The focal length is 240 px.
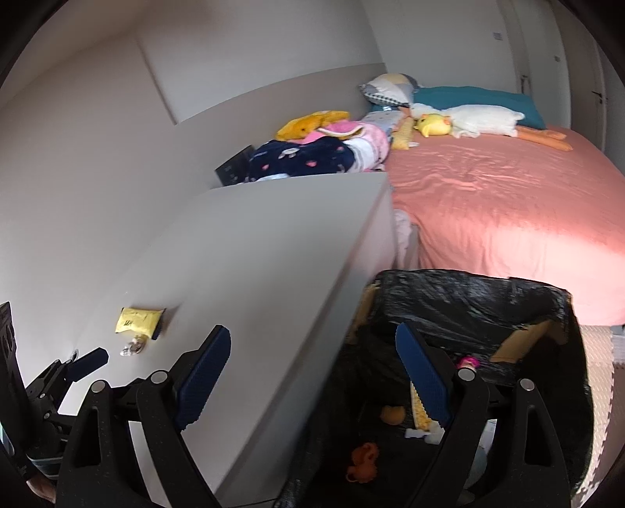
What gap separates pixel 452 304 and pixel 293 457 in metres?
0.285

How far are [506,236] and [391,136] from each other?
81.3 cm

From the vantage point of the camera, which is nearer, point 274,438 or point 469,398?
point 469,398

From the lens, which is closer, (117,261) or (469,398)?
(469,398)

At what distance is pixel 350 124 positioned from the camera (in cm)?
78.0

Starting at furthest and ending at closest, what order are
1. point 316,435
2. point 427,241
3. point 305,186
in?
point 427,241, point 305,186, point 316,435

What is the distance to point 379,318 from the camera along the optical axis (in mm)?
334

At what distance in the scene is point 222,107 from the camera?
1.910 ft

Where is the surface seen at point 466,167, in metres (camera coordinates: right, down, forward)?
(0.646, -0.404, 0.803)

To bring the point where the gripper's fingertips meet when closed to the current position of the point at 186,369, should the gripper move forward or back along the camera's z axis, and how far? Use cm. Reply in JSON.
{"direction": "back", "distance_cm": 5.4}

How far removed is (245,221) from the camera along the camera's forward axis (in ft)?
1.276

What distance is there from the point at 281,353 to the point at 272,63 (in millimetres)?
1013

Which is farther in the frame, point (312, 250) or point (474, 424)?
point (312, 250)

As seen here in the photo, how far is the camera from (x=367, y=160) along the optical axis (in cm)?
77.5

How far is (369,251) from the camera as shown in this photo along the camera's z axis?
314mm

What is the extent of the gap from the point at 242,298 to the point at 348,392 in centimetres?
18.0

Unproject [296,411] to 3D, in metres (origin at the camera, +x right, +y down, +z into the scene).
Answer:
(-0.016, 0.143, 0.199)

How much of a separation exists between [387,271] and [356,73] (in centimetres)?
170.0

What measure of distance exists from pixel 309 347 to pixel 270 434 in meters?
0.089

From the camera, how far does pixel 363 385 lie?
1.174ft

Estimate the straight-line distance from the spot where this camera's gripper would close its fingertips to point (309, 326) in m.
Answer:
0.083

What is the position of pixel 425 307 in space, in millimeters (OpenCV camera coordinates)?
(165, 65, 324)

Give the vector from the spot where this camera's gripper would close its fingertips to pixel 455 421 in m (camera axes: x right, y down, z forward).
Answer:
(0.040, 0.009, -0.081)

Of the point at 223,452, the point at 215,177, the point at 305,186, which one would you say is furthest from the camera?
the point at 215,177

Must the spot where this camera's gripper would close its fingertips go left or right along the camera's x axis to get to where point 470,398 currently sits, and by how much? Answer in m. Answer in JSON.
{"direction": "right", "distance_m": 0.050}

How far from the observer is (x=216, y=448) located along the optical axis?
0.143 meters

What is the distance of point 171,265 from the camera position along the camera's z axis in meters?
0.376
